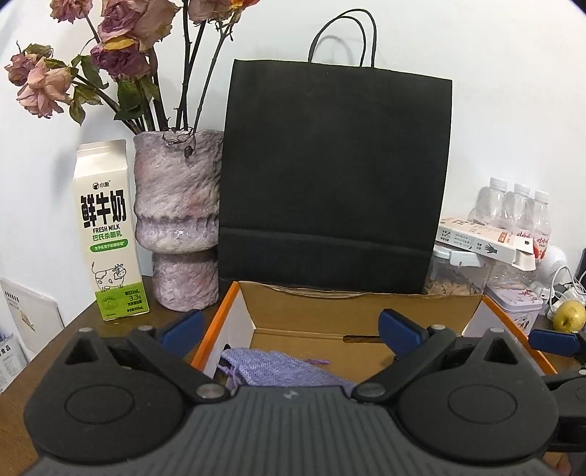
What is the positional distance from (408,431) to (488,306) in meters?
0.337

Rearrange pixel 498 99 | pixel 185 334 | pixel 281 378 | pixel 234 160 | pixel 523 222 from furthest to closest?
1. pixel 523 222
2. pixel 498 99
3. pixel 234 160
4. pixel 281 378
5. pixel 185 334

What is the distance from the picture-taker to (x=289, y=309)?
0.316 m

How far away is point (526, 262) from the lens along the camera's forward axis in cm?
24.5

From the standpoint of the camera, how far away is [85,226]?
259 mm

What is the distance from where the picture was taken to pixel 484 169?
0.364 meters

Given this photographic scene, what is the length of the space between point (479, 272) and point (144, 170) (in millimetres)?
446

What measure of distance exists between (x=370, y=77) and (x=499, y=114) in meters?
0.286

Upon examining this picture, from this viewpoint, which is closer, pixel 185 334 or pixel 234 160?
pixel 185 334

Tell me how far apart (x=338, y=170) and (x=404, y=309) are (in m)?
0.184

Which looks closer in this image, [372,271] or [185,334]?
[185,334]

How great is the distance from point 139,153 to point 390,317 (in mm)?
311

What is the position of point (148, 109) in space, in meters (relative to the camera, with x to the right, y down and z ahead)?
(-0.169, -0.159, 0.263)

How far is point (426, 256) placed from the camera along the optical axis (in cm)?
29.6

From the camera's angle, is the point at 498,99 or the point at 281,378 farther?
the point at 498,99

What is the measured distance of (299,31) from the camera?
321 millimetres

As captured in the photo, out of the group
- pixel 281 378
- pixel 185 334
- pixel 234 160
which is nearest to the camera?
pixel 185 334

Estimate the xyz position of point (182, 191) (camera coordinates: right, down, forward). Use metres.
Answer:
(-0.124, -0.060, 0.290)

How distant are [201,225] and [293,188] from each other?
118mm

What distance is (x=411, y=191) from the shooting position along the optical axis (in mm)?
276

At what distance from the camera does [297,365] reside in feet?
0.768

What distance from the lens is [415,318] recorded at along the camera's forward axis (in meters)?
0.313

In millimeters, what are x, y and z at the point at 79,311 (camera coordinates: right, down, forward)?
(-545, 173, 531)
